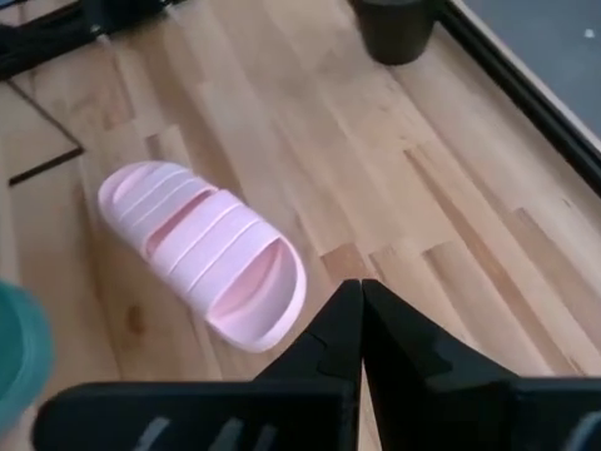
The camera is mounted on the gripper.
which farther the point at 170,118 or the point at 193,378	The point at 170,118
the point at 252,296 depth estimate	357 millimeters
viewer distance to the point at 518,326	357 millimeters
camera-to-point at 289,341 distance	394 millimeters
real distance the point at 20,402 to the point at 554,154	500 millimeters
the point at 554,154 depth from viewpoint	422 millimeters
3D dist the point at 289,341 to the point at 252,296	70 millimeters
